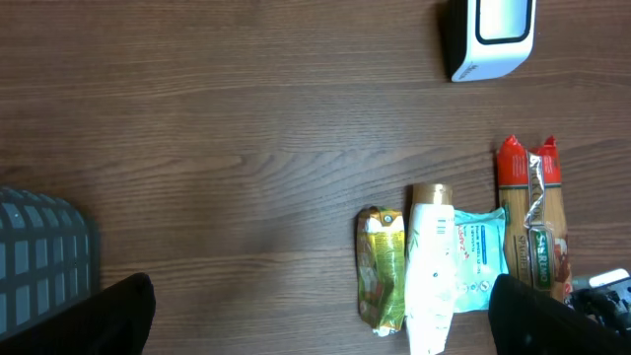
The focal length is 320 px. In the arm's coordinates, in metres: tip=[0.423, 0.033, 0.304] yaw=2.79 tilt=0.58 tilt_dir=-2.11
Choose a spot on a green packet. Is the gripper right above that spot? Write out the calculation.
Green packet: at (380, 221)
Going straight down, the gripper lands at: (286, 232)
Gap right in the picture ~ 0.104 m
Gap up in the picture ~ 0.016 m
Picture right, in the arm's axes = (cos(yaw), sin(yaw)) = (cos(2.79), sin(2.79)) = (-0.939, 0.344)
Picture up, in the arm's axes = (-sin(yaw), cos(yaw)) = (-0.344, -0.939)
Move = gap right * picture right + gap up * picture up = 0.104 * (-0.939, 0.344) + 0.016 * (-0.344, -0.939) = (-0.103, 0.021) m
New position = tip + move = (0.423, 0.033) + (-0.103, 0.021) = (0.320, 0.054) m
Length of the move = sqrt((-0.103)**2 + 0.021**2) = 0.105 m
Lined up (within 0.02 m)? 0.105 >= 0.02, so no
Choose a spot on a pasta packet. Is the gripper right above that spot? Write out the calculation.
Pasta packet: at (528, 169)
Going straight down, the gripper lands at: (286, 232)
Gap right in the picture ~ 0.303 m
Gap up in the picture ~ 0.082 m
Picture right, in the arm's axes = (cos(yaw), sin(yaw)) = (cos(2.79), sin(2.79)) = (-0.939, 0.344)
Picture up, in the arm's axes = (-sin(yaw), cos(yaw)) = (-0.344, -0.939)
Move = gap right * picture right + gap up * picture up = 0.303 * (-0.939, 0.344) + 0.082 * (-0.344, -0.939) = (-0.313, 0.027) m
New position = tip + move = (0.423, 0.033) + (-0.313, 0.027) = (0.110, 0.060) m
Length of the move = sqrt((-0.313)**2 + 0.027**2) = 0.314 m
Lined up (within 0.02 m)? 0.314 >= 0.02, so no
